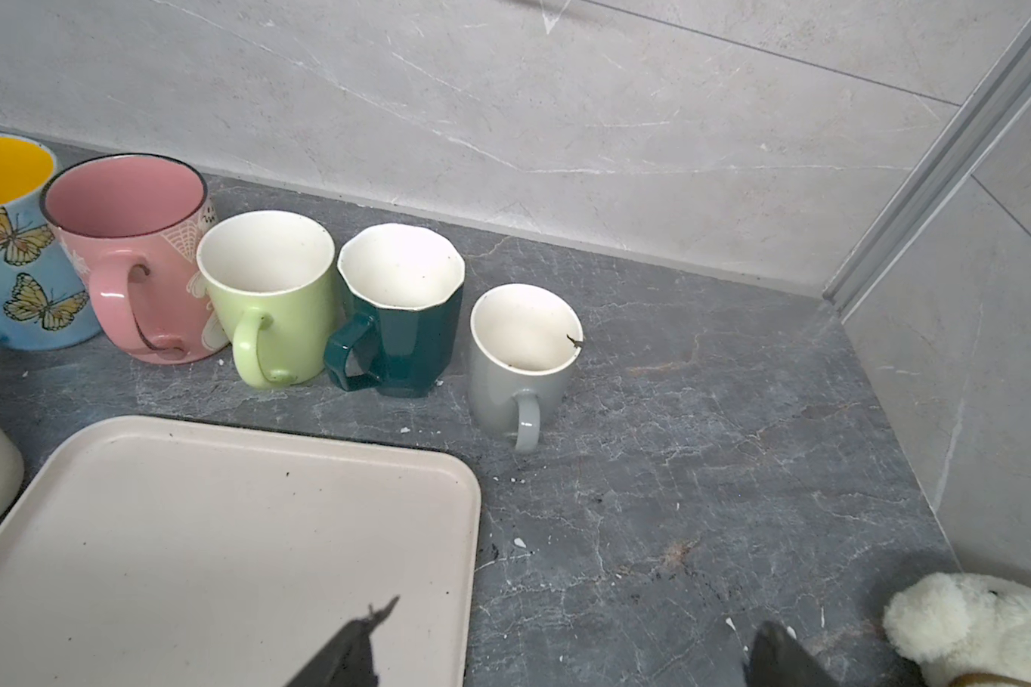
Please determine how far apart the handle near (529, 410) and the mug near (403, 268) are. (Unit: millimeters) Just the number. 140
The mug near (403, 268) less wide than 50 mm? Yes or no? no
At what distance from the camera does the handle near (529, 410) appear? (Unit: millimeters) Just the number. 335
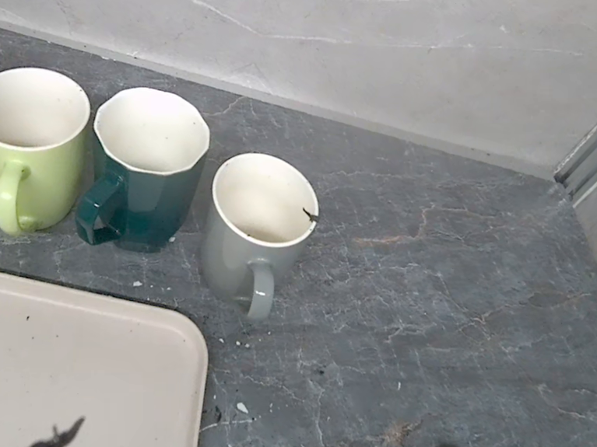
Please determine how far apart the handle near (89, 210) and the white mug near (265, 210) are. (Unit: millimeters) Just the number. 134
The white mug near (265, 210) less wide than 30 mm? Yes or no? no
At what distance from the camera does the white mug near (265, 210) appear? (Unit: millimeters) Just the number. 410
